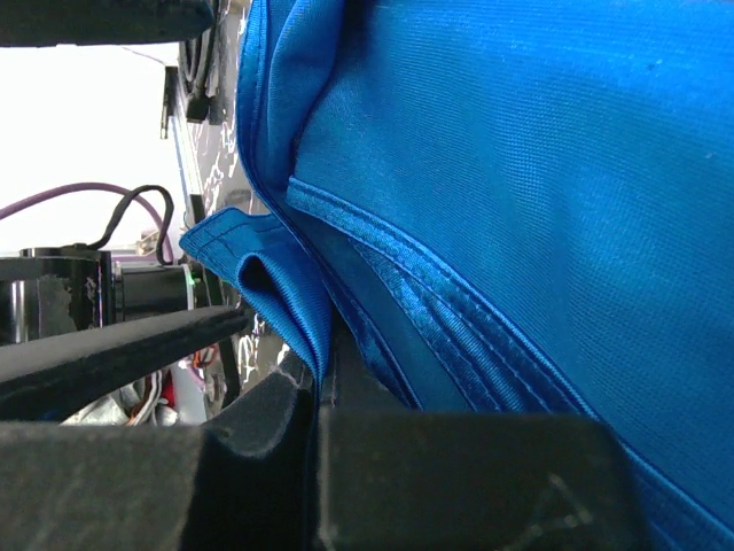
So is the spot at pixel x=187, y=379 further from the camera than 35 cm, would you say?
Yes.
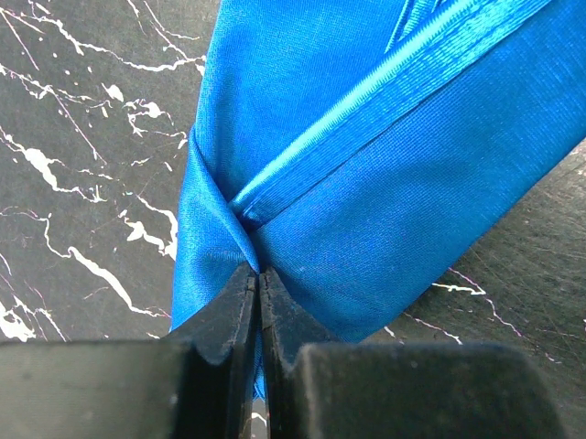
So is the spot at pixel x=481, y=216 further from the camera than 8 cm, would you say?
Yes.
